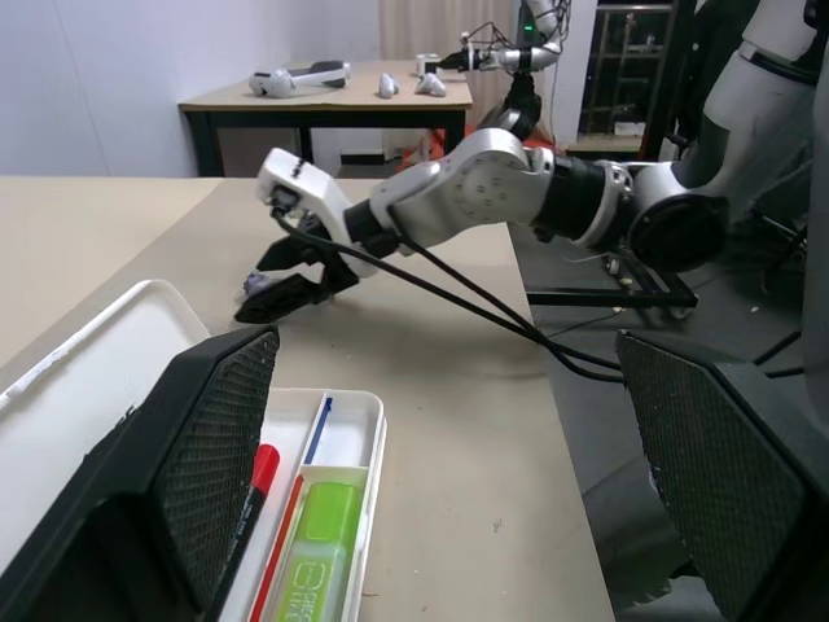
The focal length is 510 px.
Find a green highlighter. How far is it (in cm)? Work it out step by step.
Pixel: (312, 583)
Edge pixels: (290, 549), (349, 560)
Size in the image = √((349 − 290)² + (560 − 549)²) = 60 px
Physical size ≈ 2.7 cm
Distance from the camera = focal length × physical size ÷ size in the image = 510 × 2.7 ÷ 60 = 22.9 cm
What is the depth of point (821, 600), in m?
0.057
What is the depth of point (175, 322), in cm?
29.8
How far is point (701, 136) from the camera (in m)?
0.356
